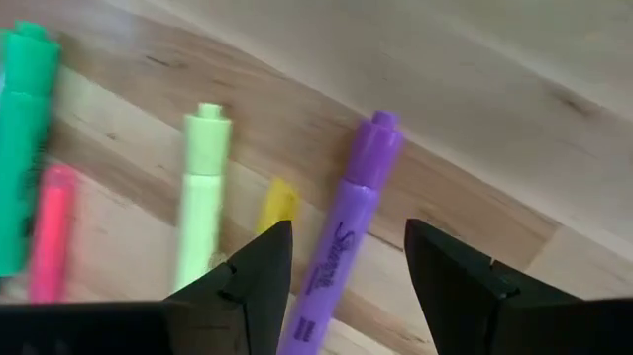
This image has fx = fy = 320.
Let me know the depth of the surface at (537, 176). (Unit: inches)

5.0 in.

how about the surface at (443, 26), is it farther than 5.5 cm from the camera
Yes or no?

Yes.

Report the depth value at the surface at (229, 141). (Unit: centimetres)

14.5 cm.

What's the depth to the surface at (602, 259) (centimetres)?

12.8 cm.

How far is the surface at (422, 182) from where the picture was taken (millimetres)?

135 mm.

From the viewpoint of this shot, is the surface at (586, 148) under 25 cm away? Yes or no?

Yes.

